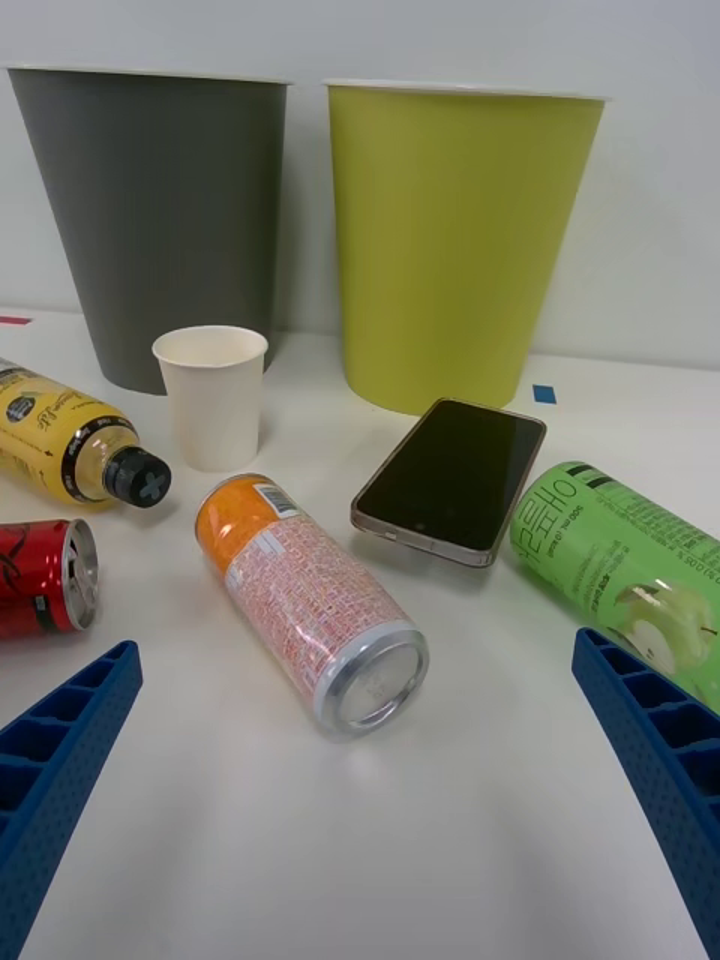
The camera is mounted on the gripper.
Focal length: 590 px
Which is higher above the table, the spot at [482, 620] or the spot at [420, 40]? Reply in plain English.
The one that's higher is the spot at [420, 40].
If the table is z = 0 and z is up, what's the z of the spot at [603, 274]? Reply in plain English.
Relative to the table, the height of the spot at [603, 274] is 8.6 cm.
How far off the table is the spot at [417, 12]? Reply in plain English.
Measured up from the table, the spot at [417, 12] is at 28.0 cm.
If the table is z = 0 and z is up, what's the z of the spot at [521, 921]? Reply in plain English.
Relative to the table, the height of the spot at [521, 921] is 0.0 cm.
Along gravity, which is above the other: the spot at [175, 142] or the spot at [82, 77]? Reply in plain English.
The one that's higher is the spot at [82, 77].
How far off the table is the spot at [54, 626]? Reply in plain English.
Relative to the table, the height of the spot at [54, 626] is 1.6 cm.
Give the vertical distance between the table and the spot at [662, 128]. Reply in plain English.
Measured up from the table, the spot at [662, 128] is at 21.0 cm.
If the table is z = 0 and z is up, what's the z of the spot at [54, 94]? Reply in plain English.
Relative to the table, the height of the spot at [54, 94] is 21.4 cm.
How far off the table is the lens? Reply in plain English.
The lens's height over the table is 22.2 cm.
